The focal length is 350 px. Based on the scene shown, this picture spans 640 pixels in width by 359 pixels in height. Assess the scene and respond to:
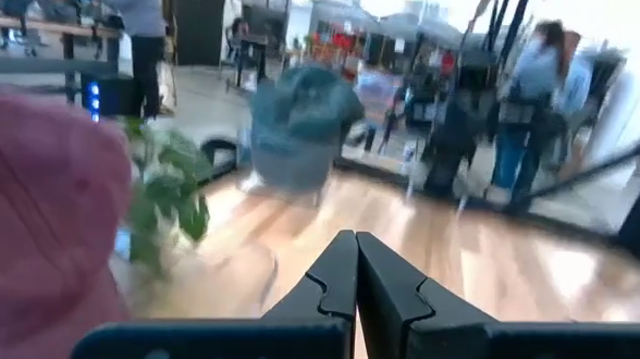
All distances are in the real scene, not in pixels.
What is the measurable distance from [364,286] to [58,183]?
0.207m

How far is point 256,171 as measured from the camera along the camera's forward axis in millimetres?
592

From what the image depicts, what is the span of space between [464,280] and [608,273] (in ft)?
0.966

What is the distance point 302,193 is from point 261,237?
14.6 centimetres

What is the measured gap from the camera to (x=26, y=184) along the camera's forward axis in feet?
0.660

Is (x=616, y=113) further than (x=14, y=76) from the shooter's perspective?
Yes

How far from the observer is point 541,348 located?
0.034m

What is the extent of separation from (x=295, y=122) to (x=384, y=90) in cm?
175.6

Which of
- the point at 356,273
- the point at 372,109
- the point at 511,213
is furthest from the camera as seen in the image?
the point at 372,109

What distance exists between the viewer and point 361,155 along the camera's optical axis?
0.877m

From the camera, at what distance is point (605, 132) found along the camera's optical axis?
366.0 centimetres

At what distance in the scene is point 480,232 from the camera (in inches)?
24.19

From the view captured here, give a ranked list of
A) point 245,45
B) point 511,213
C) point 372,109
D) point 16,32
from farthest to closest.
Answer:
1. point 245,45
2. point 16,32
3. point 372,109
4. point 511,213

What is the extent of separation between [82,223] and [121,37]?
4.011m

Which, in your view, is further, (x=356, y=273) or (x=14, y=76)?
(x=14, y=76)

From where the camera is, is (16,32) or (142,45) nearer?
(16,32)

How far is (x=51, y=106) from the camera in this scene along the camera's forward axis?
0.749ft

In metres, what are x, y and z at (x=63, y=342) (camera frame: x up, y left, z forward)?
(-0.093, 0.146, 0.200)

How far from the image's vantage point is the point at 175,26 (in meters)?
4.924

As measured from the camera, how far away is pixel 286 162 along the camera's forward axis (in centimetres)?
57.4

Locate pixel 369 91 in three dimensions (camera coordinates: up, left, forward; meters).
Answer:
(0.565, -0.321, 2.288)

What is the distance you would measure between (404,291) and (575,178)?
0.749 metres

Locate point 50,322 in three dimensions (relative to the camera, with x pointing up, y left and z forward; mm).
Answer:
(-79, 148, 194)
